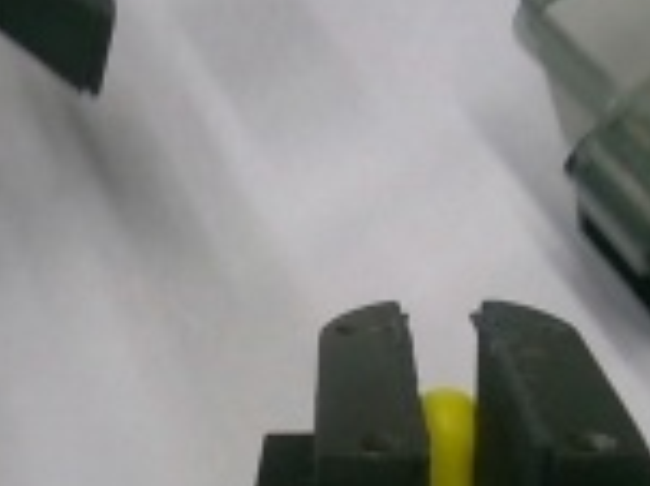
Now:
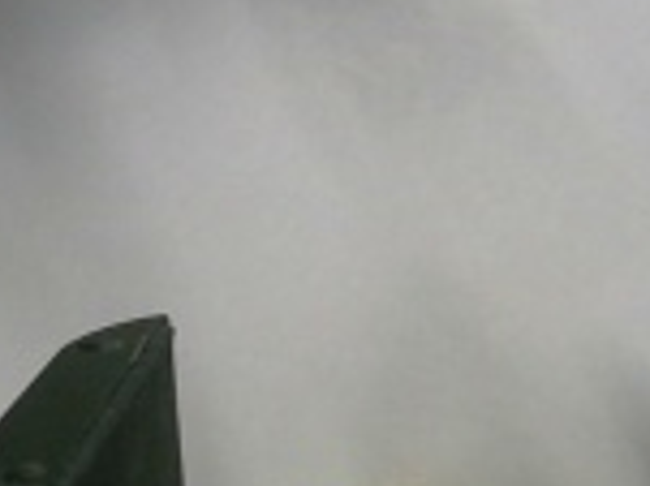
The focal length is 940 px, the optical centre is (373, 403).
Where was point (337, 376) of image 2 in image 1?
out of view
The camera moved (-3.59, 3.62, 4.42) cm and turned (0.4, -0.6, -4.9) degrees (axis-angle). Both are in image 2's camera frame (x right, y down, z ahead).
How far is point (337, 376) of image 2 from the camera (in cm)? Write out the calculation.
Match in image 1: out of view, so can't triangulate
Estimated depth ≈ 14.0 cm
